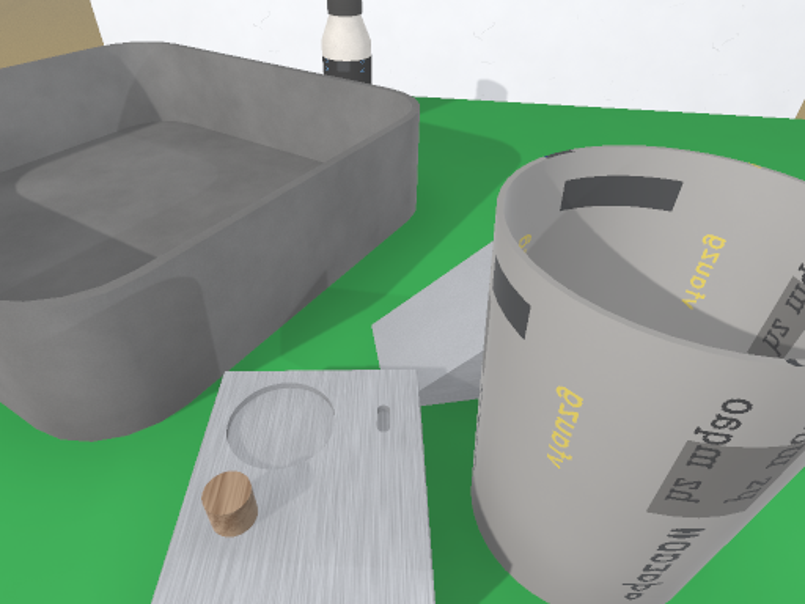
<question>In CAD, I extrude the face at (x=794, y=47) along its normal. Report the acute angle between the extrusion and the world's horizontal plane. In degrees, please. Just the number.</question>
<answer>0</answer>
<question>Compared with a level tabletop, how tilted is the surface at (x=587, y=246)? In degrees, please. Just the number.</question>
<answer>87</answer>
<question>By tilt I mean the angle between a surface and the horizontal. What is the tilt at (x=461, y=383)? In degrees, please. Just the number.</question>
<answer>90</answer>
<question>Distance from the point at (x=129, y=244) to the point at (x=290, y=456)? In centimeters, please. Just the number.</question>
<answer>23</answer>
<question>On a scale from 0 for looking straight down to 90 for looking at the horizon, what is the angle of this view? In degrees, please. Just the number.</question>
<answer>51</answer>
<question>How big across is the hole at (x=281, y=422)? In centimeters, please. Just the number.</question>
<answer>4</answer>
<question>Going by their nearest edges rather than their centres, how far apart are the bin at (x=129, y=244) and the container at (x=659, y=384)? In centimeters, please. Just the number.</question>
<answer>12</answer>
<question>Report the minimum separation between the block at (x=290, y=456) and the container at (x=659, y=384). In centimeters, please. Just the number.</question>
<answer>2</answer>
